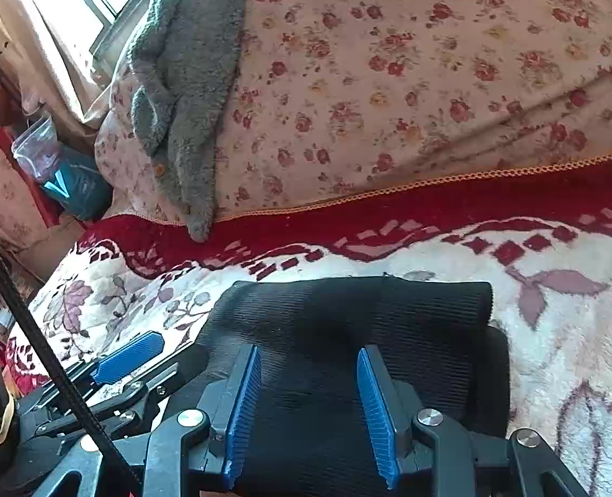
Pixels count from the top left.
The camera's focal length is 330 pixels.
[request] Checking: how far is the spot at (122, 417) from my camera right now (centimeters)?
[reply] About 11.7 cm from the camera.
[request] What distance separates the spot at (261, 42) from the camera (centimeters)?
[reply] About 46.1 cm.
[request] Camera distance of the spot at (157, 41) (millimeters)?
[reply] Depth: 507 mm.
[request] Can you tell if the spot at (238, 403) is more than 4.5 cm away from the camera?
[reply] Yes.
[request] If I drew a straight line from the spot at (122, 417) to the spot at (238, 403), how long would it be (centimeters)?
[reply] I get 7.6 cm.
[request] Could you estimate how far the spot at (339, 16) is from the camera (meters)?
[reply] Depth: 0.386 m.
